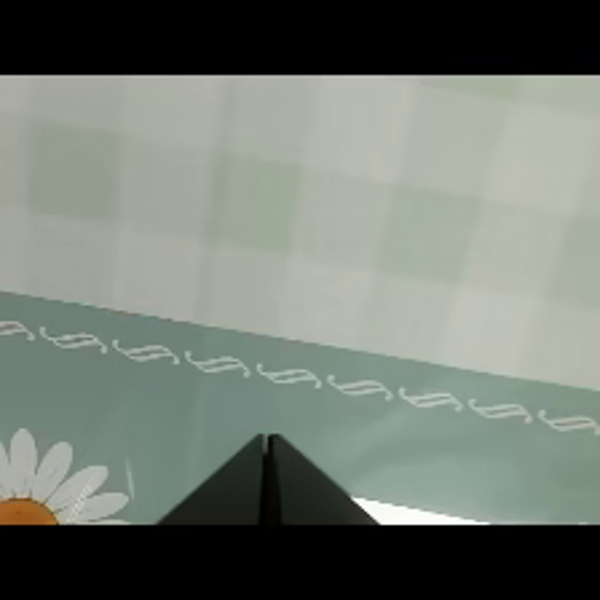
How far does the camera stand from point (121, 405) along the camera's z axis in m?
0.323

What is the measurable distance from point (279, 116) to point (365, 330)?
11.0cm

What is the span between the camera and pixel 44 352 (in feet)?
1.023

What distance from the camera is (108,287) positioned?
0.298 m

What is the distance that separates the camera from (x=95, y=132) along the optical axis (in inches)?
10.64

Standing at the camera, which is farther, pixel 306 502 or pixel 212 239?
pixel 212 239

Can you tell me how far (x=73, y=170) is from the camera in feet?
0.907

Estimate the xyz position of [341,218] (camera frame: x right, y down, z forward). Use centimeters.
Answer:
(3.8, -5.3, 28.5)

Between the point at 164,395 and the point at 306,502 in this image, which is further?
the point at 164,395

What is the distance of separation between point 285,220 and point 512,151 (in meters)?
0.105

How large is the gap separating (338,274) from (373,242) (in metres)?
0.022

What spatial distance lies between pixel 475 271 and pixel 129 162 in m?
0.169

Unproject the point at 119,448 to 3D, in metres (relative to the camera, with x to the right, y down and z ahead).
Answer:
(-0.077, 0.063, 0.333)

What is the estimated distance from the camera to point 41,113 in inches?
10.51

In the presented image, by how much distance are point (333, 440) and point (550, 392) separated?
115 millimetres

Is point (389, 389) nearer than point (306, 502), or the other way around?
point (306, 502)

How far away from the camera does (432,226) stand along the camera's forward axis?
28.6 cm

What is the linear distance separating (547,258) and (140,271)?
194mm

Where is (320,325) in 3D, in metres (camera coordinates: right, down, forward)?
(0.030, -0.004, 0.305)

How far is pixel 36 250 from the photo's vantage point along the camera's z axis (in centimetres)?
29.1

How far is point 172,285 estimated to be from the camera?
0.297 meters
